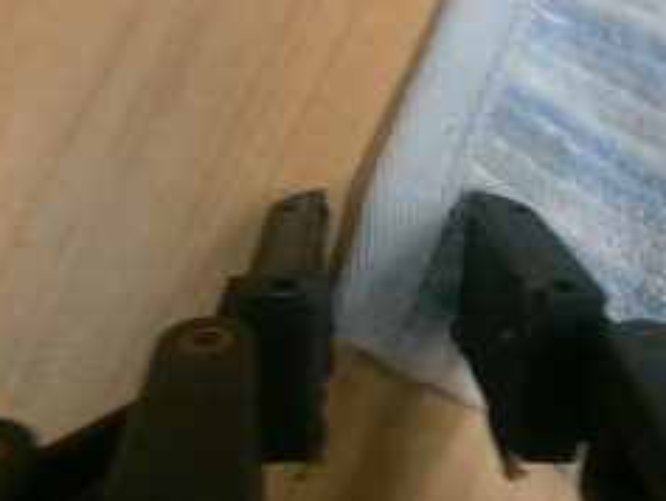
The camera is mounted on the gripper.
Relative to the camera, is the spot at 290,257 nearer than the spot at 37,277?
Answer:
yes
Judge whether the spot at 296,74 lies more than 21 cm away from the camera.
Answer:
no
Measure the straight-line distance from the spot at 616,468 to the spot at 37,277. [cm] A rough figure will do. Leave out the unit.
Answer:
10
